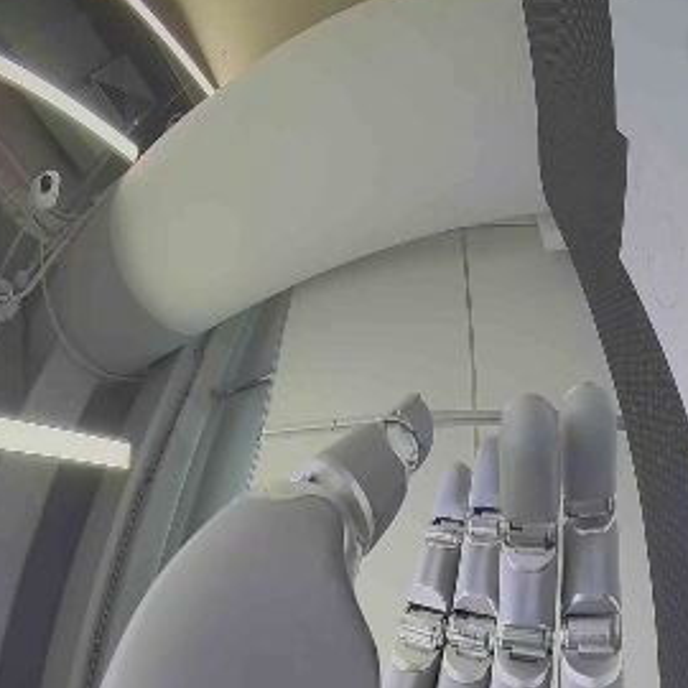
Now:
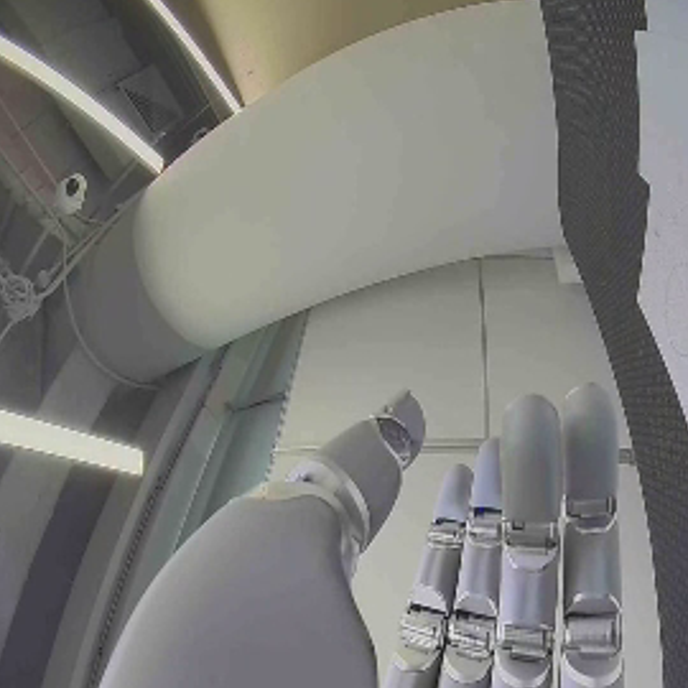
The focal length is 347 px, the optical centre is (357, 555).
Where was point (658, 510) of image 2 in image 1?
[647, 469]
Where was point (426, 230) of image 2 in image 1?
[407, 203]
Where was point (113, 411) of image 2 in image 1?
[97, 406]
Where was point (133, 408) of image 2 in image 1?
[118, 402]
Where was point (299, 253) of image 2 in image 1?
[279, 234]
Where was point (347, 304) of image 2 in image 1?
[330, 283]
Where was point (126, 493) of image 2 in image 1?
[114, 488]
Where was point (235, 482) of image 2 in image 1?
[224, 470]
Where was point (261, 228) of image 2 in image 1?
[239, 210]
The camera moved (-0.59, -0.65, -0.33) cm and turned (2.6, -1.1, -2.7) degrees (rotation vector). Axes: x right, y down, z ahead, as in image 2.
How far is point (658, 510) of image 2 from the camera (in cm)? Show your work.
Match in image 1: (647, 469)
Lens distortion: too large to triangulate
Depth ≈ 27.2 cm
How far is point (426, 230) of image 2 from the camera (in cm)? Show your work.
Match in image 1: (407, 203)
Lens distortion: too large to triangulate
Depth ≈ 105.8 cm
